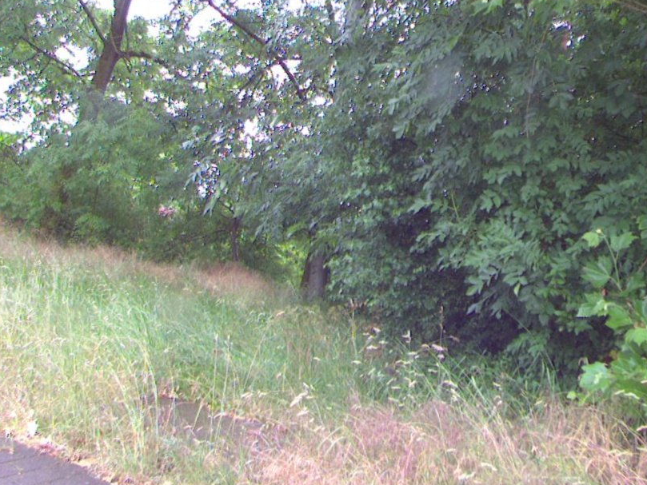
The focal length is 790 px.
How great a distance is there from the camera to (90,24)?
57.9 ft

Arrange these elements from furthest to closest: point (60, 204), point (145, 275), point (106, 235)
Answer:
point (106, 235), point (60, 204), point (145, 275)

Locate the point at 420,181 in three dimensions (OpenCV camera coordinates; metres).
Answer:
(0.66, -0.40, 5.39)

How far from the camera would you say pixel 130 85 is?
18.0 metres

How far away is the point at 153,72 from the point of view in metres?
16.7

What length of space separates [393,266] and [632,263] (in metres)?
1.84

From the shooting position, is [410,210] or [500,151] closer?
[500,151]

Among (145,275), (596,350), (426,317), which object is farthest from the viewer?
(145,275)

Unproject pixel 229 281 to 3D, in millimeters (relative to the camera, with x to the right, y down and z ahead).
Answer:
(-1687, 684, 14427)

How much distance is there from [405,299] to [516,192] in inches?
60.9

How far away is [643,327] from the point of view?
385 centimetres

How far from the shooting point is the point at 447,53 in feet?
14.1

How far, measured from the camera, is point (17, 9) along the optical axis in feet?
40.9

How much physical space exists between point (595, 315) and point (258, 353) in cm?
352

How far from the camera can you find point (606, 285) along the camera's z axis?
4.04 metres

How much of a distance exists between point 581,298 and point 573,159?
76cm

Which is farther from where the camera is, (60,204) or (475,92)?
(60,204)

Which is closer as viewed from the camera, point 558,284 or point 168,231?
point 558,284

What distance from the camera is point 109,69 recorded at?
1649 centimetres

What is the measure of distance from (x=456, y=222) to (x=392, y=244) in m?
0.97

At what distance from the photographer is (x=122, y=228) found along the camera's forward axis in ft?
54.6

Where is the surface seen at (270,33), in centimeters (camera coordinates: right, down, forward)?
(-35, -134, 524)

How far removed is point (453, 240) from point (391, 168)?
0.70 m
